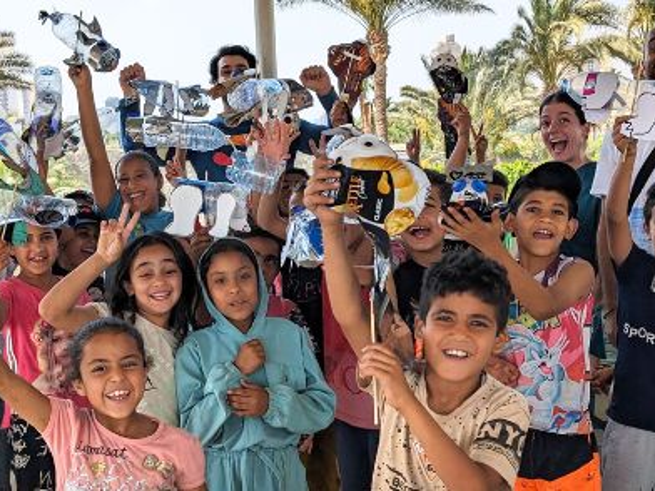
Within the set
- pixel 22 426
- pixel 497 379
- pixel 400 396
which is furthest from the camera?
pixel 22 426

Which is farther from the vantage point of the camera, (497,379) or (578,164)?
(578,164)

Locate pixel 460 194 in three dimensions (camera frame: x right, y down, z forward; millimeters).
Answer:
(268, -103, 2031)

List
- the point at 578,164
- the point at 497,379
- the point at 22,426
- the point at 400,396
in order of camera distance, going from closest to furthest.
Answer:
the point at 400,396 < the point at 497,379 < the point at 22,426 < the point at 578,164

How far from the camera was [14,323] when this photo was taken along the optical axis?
2.13 m

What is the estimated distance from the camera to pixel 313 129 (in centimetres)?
280

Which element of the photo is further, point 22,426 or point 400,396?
point 22,426

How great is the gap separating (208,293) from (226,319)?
7cm

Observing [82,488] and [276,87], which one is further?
[276,87]

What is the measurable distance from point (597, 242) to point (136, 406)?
133cm

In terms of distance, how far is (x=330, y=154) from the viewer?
1774mm

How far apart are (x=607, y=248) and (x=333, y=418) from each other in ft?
2.76

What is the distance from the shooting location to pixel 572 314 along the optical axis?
2017mm

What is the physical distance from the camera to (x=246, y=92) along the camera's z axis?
2.45 metres

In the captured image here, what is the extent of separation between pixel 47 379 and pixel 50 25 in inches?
37.2

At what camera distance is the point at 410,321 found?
2.05 meters

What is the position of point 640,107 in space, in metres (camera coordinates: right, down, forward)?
(0.73, -0.32, 2.38)

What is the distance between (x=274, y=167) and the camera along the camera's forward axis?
228 cm

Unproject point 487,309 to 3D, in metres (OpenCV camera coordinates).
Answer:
(0.26, 0.11, 1.65)

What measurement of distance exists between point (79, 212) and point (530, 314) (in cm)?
111

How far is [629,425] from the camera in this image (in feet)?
7.23

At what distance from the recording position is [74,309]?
201 cm

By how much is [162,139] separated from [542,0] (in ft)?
29.1
